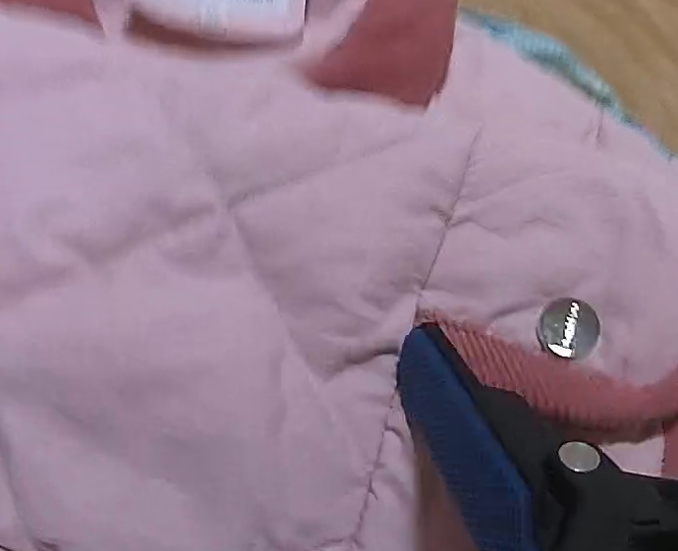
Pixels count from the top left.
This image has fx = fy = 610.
- Tell me which of the point at (289, 259) and the point at (60, 459) is more distant from the lens.
- The point at (289, 259)
- Which is closest to the camera between the point at (615, 292) and the point at (124, 226)?
- The point at (124, 226)
- Depth of the point at (287, 381) from the viewer? A rough figure will do.
- ~14 centimetres
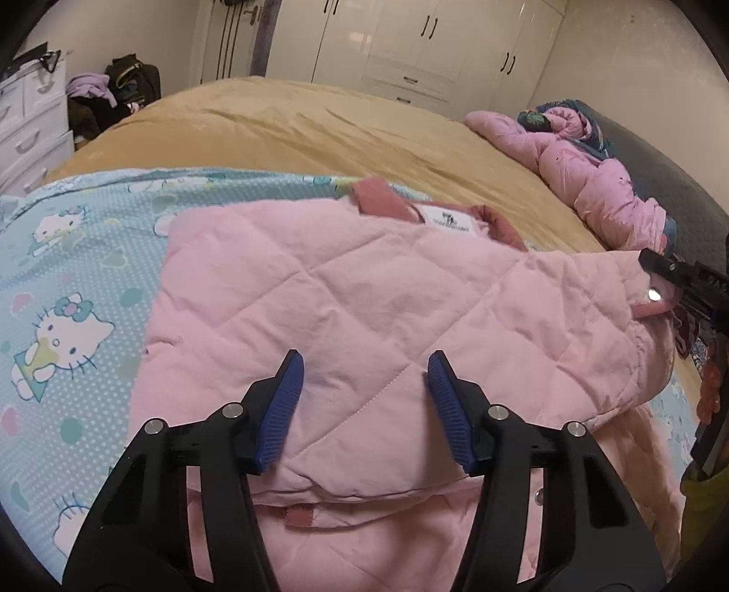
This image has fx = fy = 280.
- Tell me which of the point at (515, 453) and the point at (414, 383) is more distant from the lens.
- The point at (414, 383)
- Which is closest to the camera between the point at (491, 79) and the point at (419, 310)?
- The point at (419, 310)
- Depth of the point at (497, 310) from the viewer? A rough figure will do.
- ~16 centimetres
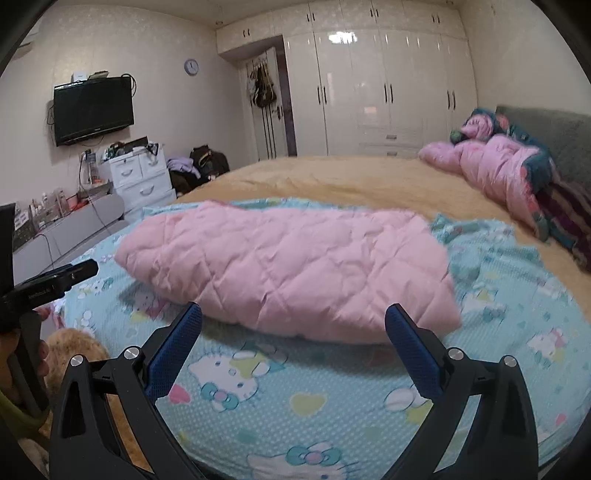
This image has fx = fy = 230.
- Tell me which of the point at (299, 417) and the point at (199, 131) is more distant from the lens.
- The point at (199, 131)
- Which is closest to the camera between the point at (205, 329) and the point at (178, 357)?
- The point at (178, 357)
- Depth of the point at (270, 54) from the viewer? A rough figure will do.
- ~235 centimetres
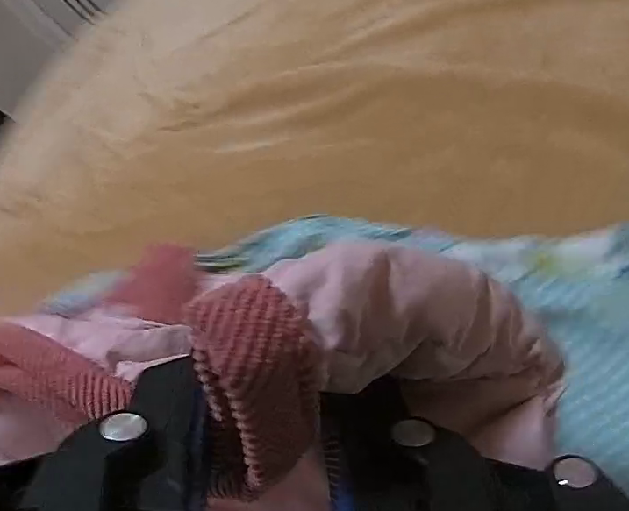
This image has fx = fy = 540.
- Tell me which of the point at (434, 285) and the point at (335, 194) is more distant from the lens.
- The point at (335, 194)
- Which is closest to the camera between the point at (532, 479) and the point at (608, 377)?
- The point at (532, 479)
- Depth of the point at (57, 176) from the viewer? A rough figure will do.
- ~71 centimetres
